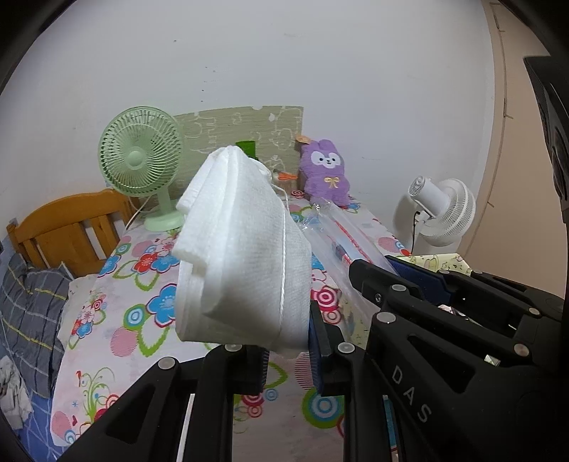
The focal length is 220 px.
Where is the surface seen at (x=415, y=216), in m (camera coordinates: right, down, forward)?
(0.478, -0.120, 0.705)

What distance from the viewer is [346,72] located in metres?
0.507

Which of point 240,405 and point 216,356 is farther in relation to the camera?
point 240,405

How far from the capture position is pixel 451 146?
711 mm

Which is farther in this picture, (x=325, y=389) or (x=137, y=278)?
(x=137, y=278)

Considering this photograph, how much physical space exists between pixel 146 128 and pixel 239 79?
0.320 m

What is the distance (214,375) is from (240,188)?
0.202 ft

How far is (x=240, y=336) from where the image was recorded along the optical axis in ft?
0.210

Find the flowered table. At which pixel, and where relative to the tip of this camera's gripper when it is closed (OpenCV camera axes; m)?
(142, 284), offset (-0.273, 0.034, 0.216)

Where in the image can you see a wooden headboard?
(68, 224)

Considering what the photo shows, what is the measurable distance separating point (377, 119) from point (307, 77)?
0.282 meters

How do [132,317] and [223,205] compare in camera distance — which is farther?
[132,317]

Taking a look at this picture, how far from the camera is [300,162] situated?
61.2 cm

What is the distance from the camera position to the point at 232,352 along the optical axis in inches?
2.95

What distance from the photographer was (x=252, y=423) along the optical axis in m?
0.182

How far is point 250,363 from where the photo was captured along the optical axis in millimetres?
74

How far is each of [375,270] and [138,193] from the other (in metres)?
0.519

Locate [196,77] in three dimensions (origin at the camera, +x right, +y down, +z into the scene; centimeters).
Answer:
(-25.8, -48.6, 44.0)

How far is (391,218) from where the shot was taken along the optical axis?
874mm
